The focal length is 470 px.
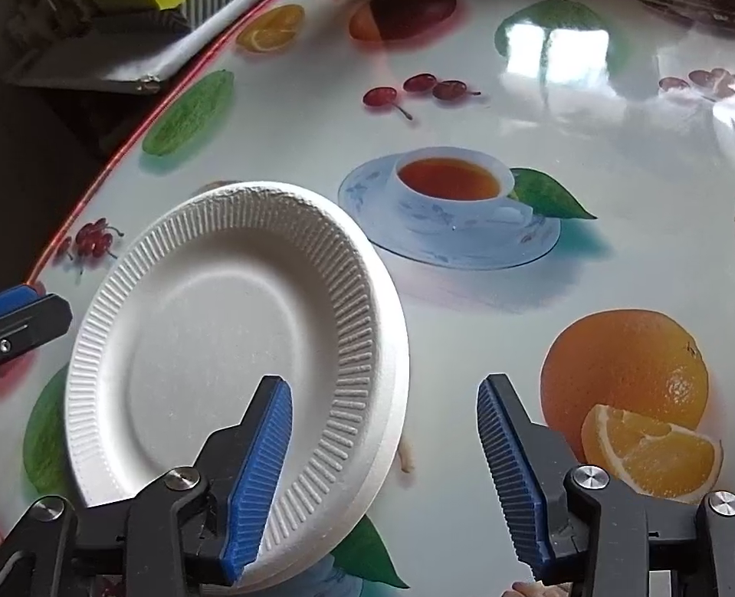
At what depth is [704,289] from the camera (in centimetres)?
15.4

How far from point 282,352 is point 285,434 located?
7.0 cm

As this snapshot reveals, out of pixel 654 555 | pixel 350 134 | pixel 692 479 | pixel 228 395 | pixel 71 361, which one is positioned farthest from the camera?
pixel 350 134

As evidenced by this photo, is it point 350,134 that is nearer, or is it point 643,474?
point 643,474

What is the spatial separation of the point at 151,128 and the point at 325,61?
149 mm

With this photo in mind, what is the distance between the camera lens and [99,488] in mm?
183

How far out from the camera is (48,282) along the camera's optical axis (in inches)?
11.33

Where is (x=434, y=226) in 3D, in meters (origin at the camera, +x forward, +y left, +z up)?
(0.208, -0.030, 0.032)

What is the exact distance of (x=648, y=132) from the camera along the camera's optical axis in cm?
19.5

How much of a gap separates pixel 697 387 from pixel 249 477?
0.153m

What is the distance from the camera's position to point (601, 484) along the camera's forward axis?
74 mm

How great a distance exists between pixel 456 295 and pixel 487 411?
83mm

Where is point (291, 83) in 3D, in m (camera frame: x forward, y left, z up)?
(0.299, 0.053, 0.147)

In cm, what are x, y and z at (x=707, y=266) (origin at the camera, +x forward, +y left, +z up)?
(15.7, -14.0, 1.1)

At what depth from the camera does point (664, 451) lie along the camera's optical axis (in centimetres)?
13.5

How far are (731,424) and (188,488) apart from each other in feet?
0.563

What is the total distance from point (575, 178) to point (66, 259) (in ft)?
1.078

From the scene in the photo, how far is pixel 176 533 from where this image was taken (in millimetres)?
66

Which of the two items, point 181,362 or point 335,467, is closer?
point 335,467

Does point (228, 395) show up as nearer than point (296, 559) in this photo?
No

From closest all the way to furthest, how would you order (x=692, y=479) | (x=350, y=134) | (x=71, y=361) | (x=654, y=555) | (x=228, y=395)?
1. (x=654, y=555)
2. (x=692, y=479)
3. (x=228, y=395)
4. (x=71, y=361)
5. (x=350, y=134)

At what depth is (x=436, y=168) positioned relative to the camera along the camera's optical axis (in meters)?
0.223

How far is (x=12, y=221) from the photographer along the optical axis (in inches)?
34.52
